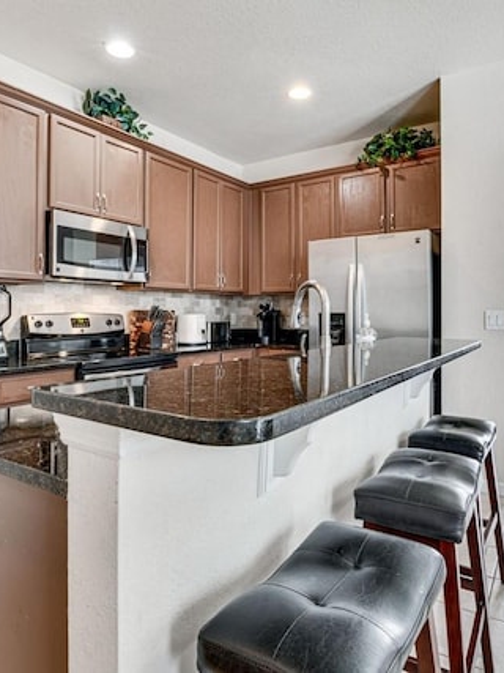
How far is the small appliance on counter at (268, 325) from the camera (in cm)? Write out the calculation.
Opposite edges: (268, 301), (267, 345)
Real size ≈ 42.4 cm
Size in pixels = sqrt((268 - 267)^2 + (345 - 301)^2) = 44 px
Focal length ≈ 470 px
Depth = focal length * real size / size in pixels = 470 * 42.4 / 44 = 452.9 cm
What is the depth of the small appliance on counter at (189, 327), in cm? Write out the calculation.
Opposite edges: (191, 313), (191, 345)
Real size ≈ 27.4 cm
Size in pixels = 345 - 313 = 32 px
Depth = focal length * real size / size in pixels = 470 * 27.4 / 32 = 402.4 cm
